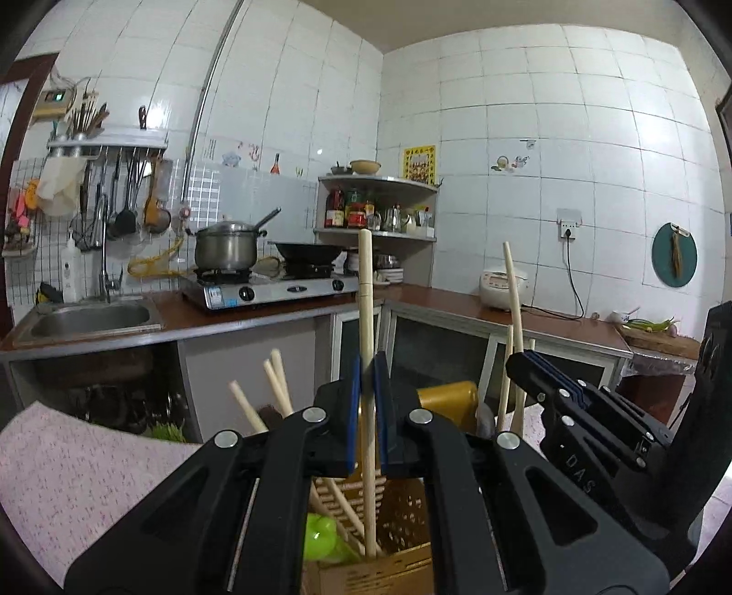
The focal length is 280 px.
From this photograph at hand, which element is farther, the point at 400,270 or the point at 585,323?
the point at 400,270

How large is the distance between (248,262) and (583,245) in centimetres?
161.9

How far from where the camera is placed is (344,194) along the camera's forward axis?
1681 millimetres

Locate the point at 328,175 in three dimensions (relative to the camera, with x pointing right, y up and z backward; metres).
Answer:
(-0.237, 0.736, -1.677)

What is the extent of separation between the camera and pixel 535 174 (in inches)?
51.32

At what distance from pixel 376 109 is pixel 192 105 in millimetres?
1447

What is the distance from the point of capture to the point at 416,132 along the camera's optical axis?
1.759 m

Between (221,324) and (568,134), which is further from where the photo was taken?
(568,134)

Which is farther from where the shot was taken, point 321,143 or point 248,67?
point 321,143

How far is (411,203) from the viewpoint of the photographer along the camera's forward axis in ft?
5.902

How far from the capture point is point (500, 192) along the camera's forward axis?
1.458 meters

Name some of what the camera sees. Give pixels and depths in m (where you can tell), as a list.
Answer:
- gas stove [270, 286]: 0.939 m
- sink [87, 318]
- upright pale wooden chopstick [366, 293]: 0.131 m
- green utensil [323, 536]
- brown slotted utensil holder [403, 517]: 0.162 m

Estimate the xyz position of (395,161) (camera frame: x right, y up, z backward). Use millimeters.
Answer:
(220, 947, -1895)

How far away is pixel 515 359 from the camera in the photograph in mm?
153

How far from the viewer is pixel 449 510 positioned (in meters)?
0.044

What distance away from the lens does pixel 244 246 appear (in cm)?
94.5

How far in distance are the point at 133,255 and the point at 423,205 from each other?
166.5 centimetres

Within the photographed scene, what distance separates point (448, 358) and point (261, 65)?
1.836m
